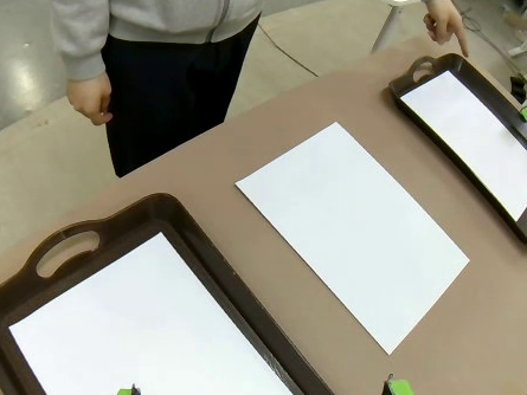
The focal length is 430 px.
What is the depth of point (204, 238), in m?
0.490
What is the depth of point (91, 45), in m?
0.531
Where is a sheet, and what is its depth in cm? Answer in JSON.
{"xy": [361, 232], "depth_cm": 56.6}
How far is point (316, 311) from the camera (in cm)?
50.9
